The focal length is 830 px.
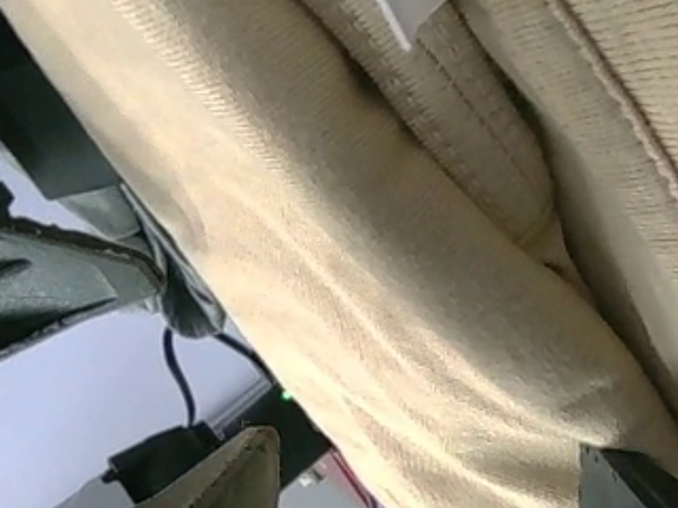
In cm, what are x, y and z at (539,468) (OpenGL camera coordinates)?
(3.6, -3.8, -14.3)

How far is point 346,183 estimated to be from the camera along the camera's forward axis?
0.389 feet

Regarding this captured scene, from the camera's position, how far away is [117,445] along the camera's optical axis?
2.933ft

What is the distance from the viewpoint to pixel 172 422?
924 mm

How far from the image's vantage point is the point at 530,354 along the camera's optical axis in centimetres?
11.6

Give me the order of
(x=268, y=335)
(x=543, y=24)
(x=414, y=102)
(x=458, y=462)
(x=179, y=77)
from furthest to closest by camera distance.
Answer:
(x=268, y=335) > (x=458, y=462) > (x=179, y=77) > (x=414, y=102) > (x=543, y=24)

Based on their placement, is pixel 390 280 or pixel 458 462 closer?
pixel 390 280

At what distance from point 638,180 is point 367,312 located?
65mm

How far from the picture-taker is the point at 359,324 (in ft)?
0.539

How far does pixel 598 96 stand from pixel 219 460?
73 millimetres

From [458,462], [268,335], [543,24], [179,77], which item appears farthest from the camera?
[268,335]

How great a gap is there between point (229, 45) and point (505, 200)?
0.042m

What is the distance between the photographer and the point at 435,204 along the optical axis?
4.60 inches

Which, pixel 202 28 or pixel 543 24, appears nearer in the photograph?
pixel 543 24

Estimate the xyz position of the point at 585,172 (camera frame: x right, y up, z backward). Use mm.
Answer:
(30, 10, -99)

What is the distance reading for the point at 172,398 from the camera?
35.99 inches

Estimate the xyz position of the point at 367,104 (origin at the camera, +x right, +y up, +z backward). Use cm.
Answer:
(0.4, 2.0, -11.8)

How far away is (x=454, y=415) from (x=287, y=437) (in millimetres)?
435

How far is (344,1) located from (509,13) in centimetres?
2.5

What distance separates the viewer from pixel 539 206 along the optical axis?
115mm

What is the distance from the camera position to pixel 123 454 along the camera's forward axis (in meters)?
0.565

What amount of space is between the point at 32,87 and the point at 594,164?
251 mm

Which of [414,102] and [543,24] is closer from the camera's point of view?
[543,24]
